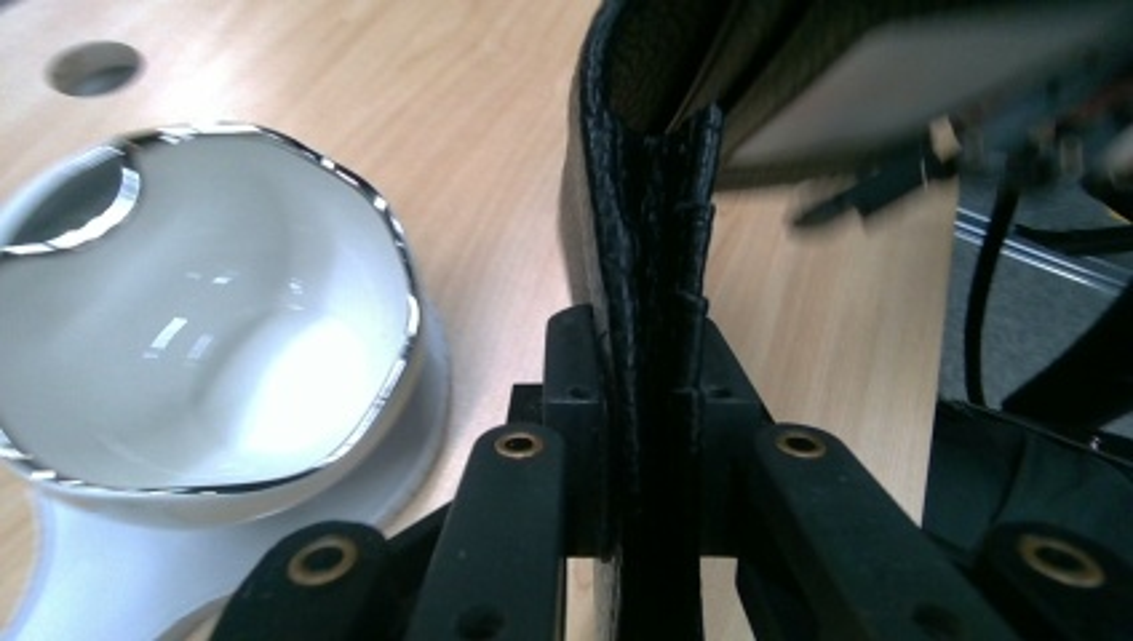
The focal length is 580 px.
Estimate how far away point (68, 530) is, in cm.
21.9
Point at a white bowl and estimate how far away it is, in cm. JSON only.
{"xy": [215, 332], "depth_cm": 24.9}
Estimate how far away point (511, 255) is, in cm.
31.0
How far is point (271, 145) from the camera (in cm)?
20.6
